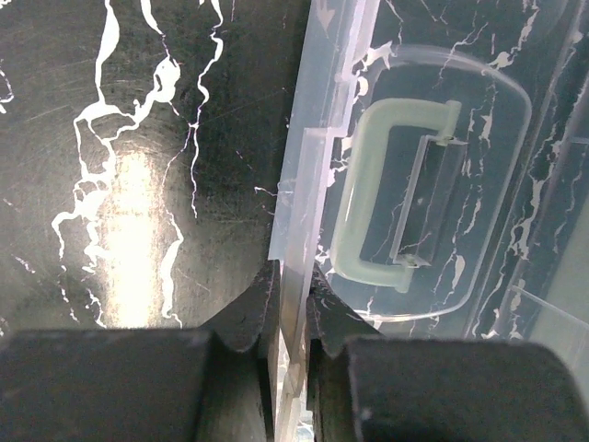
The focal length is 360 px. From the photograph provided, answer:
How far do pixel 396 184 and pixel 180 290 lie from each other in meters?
0.145

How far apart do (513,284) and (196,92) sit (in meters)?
0.270

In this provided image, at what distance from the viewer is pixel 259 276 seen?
12.4cm

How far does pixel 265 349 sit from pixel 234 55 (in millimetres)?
149

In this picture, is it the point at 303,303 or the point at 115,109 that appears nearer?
the point at 303,303

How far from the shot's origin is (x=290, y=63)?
184 mm

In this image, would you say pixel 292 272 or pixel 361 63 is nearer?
pixel 292 272

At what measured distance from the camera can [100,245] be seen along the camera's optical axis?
0.612ft

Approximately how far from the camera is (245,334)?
0.075 meters

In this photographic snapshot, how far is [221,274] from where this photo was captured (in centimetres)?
21.1

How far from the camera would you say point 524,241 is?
0.269 m

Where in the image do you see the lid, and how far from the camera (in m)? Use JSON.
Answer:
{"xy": [377, 184], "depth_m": 0.220}

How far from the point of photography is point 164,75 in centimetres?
17.0

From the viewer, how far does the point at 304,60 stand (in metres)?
0.185

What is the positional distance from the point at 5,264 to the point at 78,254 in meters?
0.033

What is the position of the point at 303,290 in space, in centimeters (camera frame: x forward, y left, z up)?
(11.9, -0.2, -2.2)

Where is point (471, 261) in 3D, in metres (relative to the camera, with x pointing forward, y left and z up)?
(0.261, -0.128, -0.027)

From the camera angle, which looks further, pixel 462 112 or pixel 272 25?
pixel 462 112
